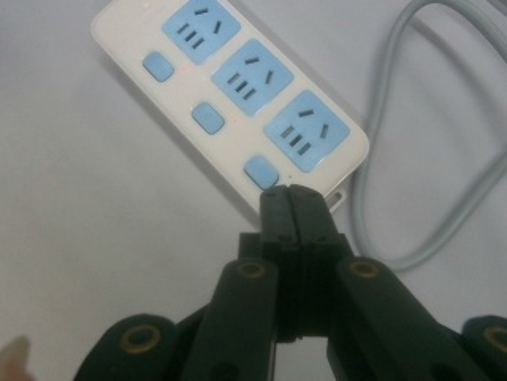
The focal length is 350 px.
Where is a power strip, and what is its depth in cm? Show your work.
Position in the image: (227, 91)
Endpoints: (184, 136), (273, 46)
Span in the image = √((273 - 184)² + (136 - 46)²) = 127 px
Actual span ≈ 7.0 cm
Depth = focal length × actual span / span in the image = 350 × 7.0 / 127 = 19.3 cm
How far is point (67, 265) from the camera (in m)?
0.209
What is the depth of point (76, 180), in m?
0.216
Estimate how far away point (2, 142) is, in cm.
22.2
